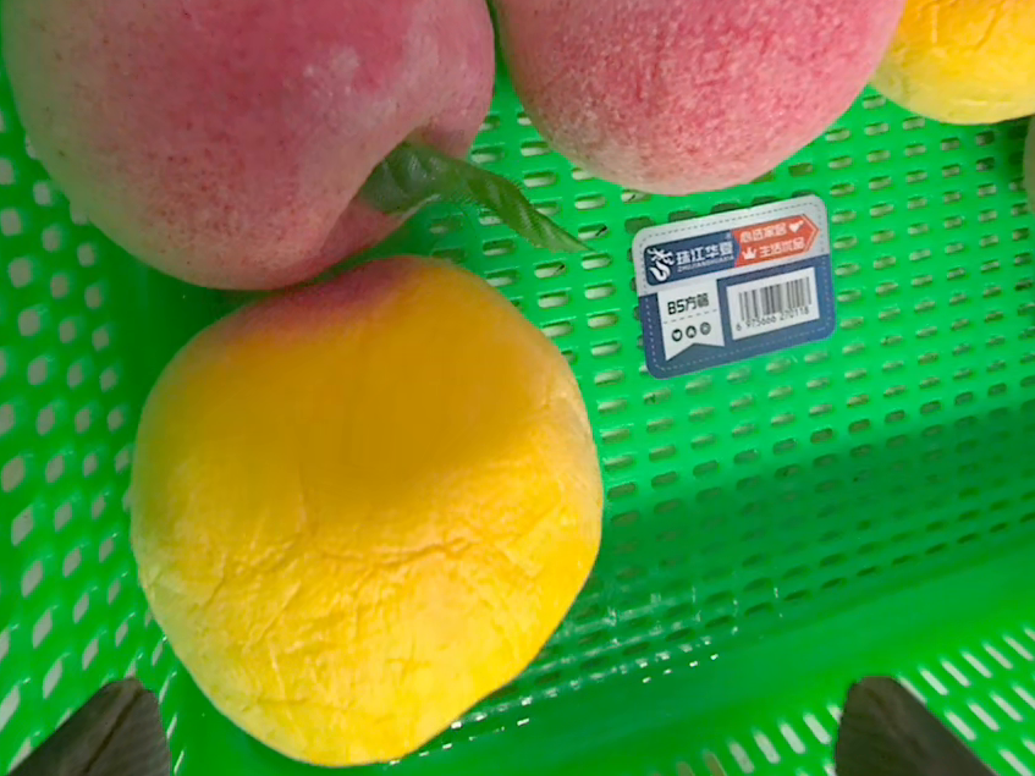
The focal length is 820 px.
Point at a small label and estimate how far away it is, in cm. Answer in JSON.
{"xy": [728, 274], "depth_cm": 19.6}
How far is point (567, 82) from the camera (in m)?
0.13
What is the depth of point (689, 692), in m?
0.20
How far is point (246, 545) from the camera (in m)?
0.11
